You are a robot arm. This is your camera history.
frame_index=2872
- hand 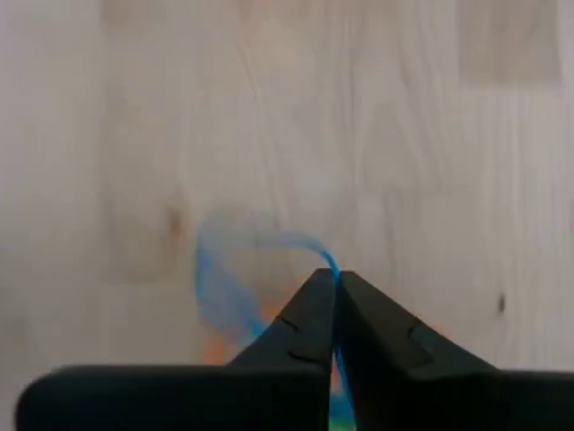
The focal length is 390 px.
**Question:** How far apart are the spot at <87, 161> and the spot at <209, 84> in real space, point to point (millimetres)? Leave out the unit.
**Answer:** 52

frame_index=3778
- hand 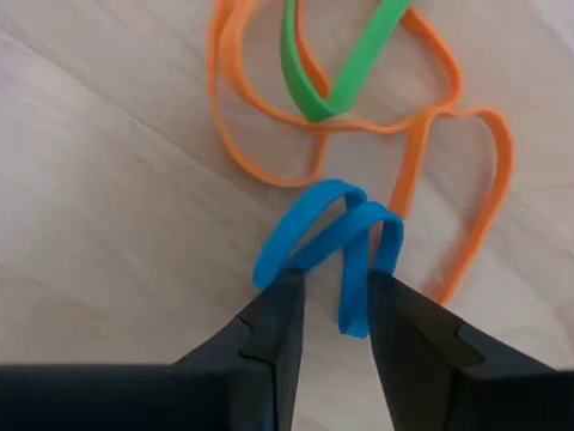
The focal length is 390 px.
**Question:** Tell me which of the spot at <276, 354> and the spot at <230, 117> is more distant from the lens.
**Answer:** spot at <230, 117>

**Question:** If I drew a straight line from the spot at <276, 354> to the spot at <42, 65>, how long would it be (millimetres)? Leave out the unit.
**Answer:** 80

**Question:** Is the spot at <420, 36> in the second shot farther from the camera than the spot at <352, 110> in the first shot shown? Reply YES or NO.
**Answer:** NO.

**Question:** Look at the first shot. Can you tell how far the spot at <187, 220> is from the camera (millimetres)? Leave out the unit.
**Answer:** 141

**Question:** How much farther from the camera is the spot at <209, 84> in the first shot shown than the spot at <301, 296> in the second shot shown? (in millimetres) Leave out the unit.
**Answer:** 58

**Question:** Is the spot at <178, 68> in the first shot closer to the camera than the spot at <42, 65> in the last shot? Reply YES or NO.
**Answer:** NO.

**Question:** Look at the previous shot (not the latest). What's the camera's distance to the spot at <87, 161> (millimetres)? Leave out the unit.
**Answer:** 140

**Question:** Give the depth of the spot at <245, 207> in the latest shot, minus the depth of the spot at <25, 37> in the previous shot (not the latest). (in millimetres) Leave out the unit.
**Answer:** -43

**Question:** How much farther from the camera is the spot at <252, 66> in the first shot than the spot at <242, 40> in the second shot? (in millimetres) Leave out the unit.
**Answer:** 55

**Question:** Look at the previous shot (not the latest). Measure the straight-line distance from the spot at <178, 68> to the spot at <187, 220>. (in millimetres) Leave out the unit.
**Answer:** 57

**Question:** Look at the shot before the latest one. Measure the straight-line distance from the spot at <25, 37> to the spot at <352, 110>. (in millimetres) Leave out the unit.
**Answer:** 122

